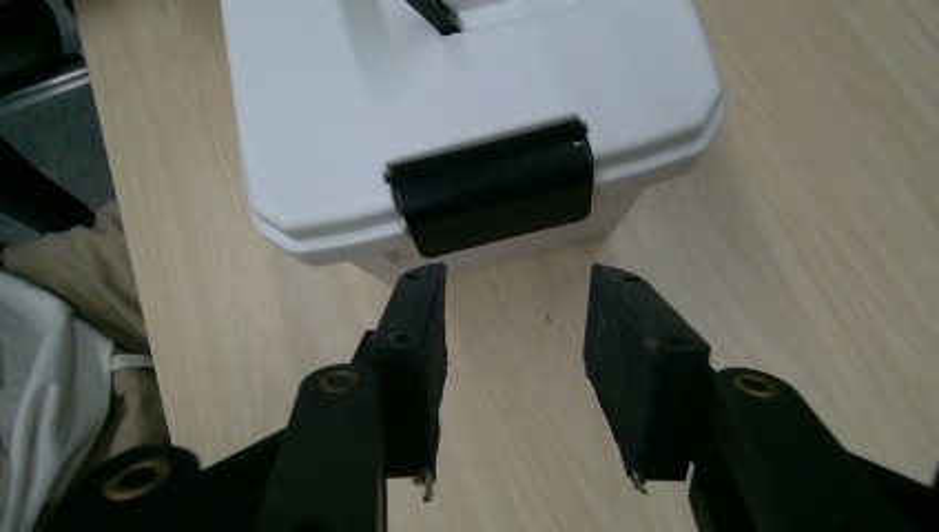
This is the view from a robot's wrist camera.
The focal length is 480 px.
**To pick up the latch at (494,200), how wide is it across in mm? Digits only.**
36

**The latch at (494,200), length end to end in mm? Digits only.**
67

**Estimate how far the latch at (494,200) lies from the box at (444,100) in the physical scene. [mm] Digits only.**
40

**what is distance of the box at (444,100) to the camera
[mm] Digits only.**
169

